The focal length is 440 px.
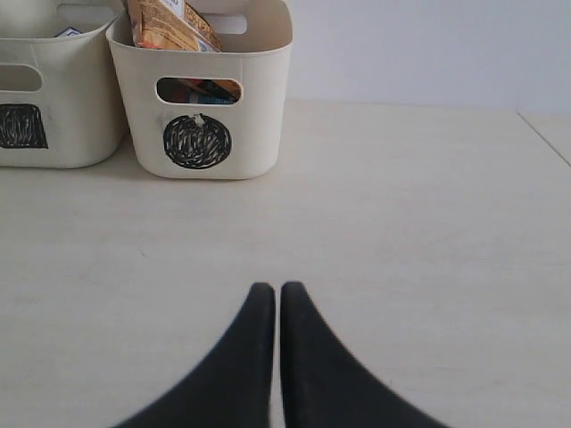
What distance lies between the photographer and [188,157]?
45.2 cm

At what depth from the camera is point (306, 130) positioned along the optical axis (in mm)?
580

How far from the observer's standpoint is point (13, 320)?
1.054 ft

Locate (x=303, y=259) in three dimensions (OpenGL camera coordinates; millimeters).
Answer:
(17, -55, -385)

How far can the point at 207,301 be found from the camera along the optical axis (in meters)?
0.342

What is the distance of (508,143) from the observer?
0.573 metres

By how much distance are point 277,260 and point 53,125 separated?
260 millimetres

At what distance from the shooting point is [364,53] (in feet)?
2.005

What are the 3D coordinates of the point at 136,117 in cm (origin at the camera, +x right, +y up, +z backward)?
(-14.5, 7.7, -43.2)

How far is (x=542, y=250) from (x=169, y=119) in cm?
36.9

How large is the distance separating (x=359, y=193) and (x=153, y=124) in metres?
0.222

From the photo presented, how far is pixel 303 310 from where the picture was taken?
0.098m

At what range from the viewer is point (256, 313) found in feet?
0.316

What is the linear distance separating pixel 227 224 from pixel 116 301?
4.77 inches

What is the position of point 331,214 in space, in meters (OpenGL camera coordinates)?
(0.047, -0.019, -0.437)

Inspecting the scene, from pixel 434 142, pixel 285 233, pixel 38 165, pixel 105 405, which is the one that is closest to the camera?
pixel 105 405

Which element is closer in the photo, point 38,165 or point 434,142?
point 38,165

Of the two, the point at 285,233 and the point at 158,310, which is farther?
the point at 285,233

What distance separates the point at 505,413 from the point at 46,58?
0.447 m

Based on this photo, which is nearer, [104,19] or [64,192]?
[64,192]

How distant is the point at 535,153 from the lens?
0.554m

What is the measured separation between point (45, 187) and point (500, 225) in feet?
1.505

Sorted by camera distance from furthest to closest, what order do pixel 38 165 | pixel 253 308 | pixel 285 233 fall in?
pixel 38 165
pixel 285 233
pixel 253 308
